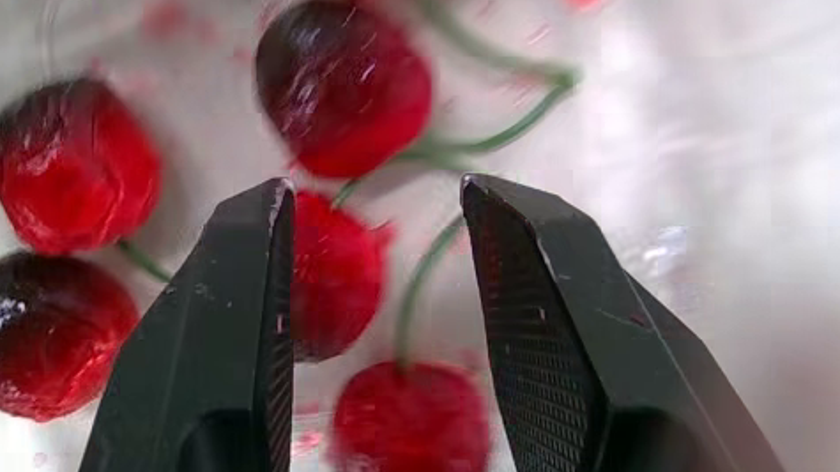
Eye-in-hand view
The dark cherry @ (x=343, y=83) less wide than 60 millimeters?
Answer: Yes.
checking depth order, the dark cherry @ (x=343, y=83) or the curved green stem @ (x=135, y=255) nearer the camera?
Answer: dark cherry
